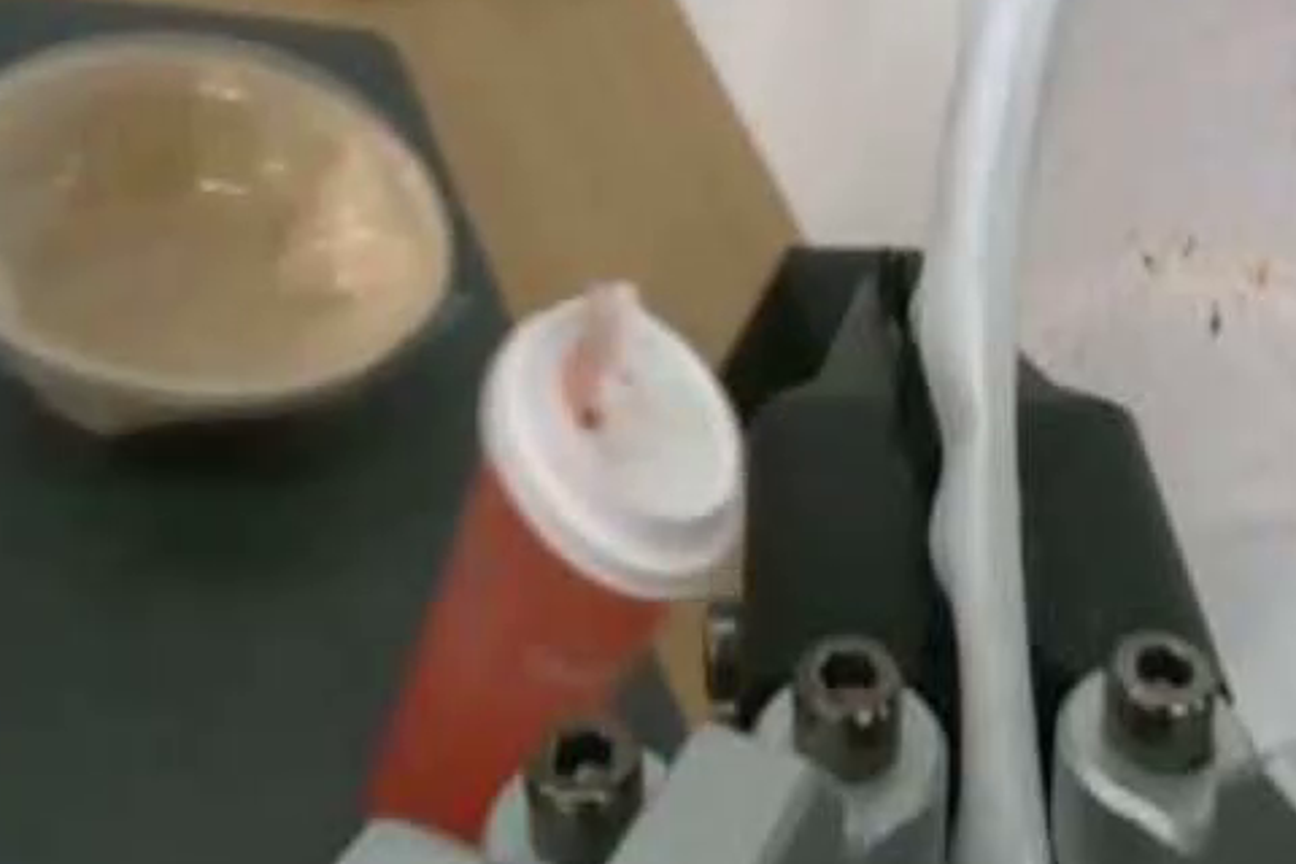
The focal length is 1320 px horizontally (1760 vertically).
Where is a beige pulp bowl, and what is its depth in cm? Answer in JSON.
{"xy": [174, 225], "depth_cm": 58.1}
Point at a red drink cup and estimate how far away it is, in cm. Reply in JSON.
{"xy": [598, 522], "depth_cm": 40.1}
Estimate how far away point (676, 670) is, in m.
0.65
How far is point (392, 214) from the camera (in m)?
0.61
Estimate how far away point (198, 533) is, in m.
0.54
